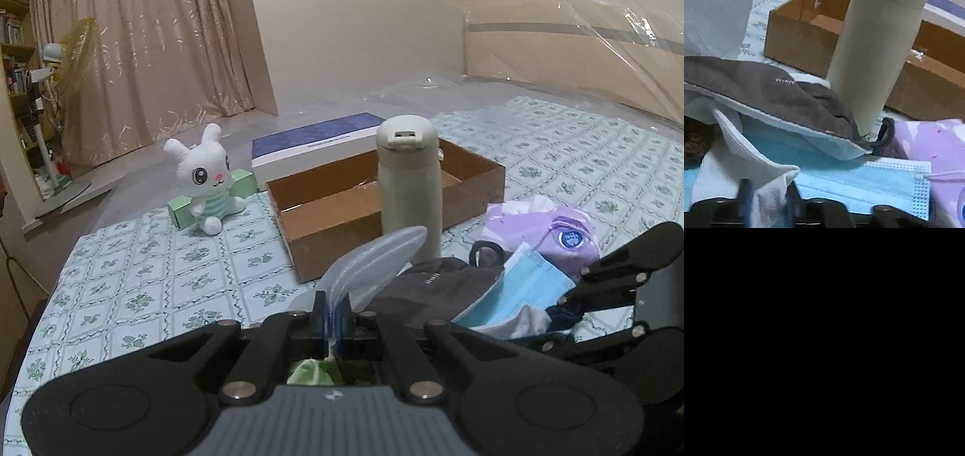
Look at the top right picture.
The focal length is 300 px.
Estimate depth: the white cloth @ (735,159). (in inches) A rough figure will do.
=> 7 in from the camera.
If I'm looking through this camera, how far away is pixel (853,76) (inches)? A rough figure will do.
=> Roughly 11 in from the viewpoint.
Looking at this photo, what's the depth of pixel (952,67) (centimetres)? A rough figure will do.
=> Looks like 51 cm.
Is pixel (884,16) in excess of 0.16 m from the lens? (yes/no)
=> yes
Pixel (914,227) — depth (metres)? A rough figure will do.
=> 0.09 m, roughly.
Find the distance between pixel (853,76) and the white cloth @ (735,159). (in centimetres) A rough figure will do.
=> It's about 14 cm.
